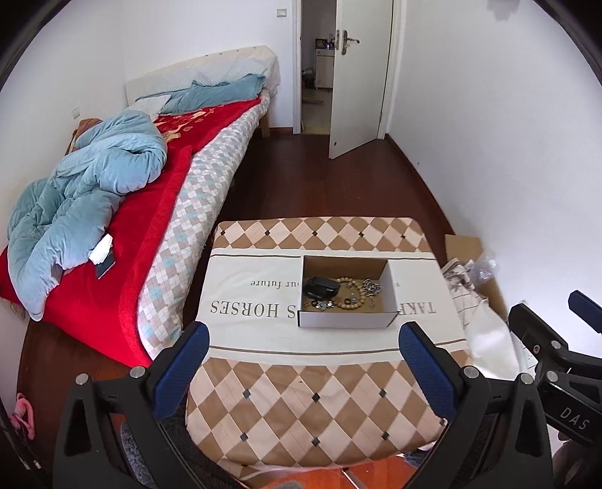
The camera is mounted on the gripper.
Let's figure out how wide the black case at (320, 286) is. 6.8 cm
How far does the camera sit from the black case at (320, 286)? 43.7 cm
